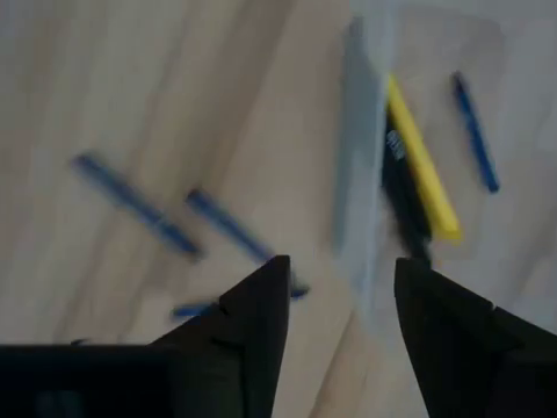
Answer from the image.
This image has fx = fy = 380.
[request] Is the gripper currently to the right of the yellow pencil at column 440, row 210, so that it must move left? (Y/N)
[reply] N.
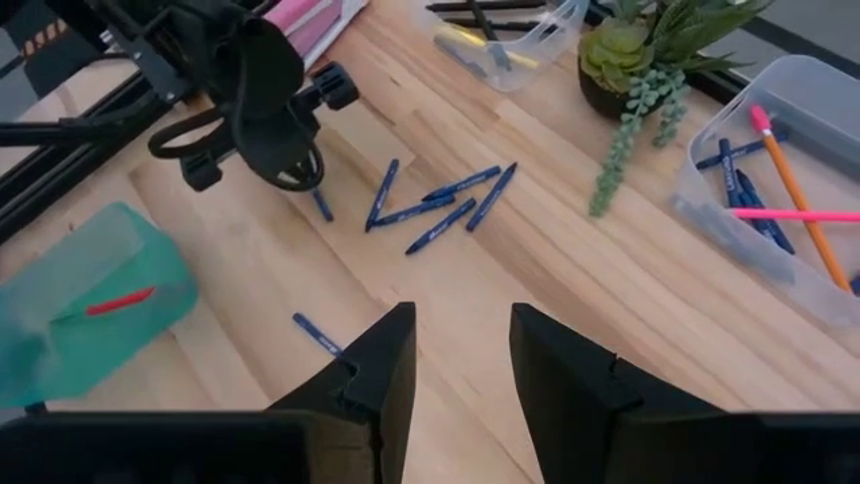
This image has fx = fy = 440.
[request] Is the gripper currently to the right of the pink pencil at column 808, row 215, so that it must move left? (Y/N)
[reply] N.
